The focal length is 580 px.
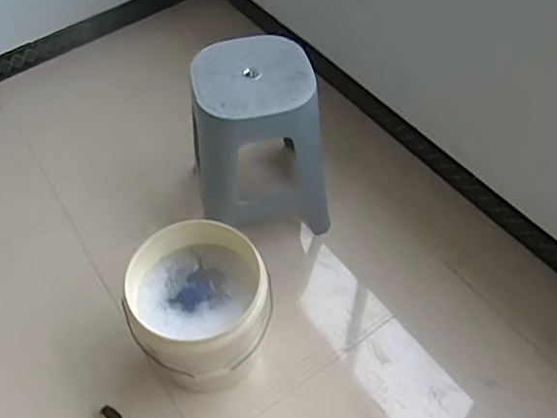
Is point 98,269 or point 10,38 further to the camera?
point 10,38

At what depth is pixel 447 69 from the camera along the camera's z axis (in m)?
1.714

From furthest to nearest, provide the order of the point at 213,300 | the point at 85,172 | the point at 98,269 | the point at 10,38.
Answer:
the point at 10,38, the point at 85,172, the point at 98,269, the point at 213,300

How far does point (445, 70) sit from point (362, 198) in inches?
17.85

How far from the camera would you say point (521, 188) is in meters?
1.676

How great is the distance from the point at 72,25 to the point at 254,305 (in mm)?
1678

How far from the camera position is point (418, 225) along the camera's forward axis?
1655 millimetres

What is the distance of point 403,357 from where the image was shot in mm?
1454

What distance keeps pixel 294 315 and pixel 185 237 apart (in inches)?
14.41

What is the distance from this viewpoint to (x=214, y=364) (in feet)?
4.188

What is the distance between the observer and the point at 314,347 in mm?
1485

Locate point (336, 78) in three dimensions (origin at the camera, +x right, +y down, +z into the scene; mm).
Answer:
(208, -467, 2055)

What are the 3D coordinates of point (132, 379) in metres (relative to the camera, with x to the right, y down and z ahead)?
(-0.347, 0.404, 1.392)

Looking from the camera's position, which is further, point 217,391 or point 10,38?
point 10,38

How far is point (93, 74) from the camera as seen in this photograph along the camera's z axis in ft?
7.529

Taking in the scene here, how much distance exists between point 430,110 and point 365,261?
1.625 feet

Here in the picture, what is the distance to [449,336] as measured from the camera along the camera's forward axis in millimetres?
1615

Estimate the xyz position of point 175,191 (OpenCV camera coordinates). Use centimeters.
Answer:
(-32.1, -5.4, 179.6)

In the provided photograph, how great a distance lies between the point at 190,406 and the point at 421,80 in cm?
113.5

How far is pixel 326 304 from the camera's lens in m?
1.563

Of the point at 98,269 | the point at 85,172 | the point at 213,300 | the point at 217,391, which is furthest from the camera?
the point at 85,172

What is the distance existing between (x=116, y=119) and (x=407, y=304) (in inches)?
47.72

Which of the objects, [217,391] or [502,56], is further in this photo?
[502,56]
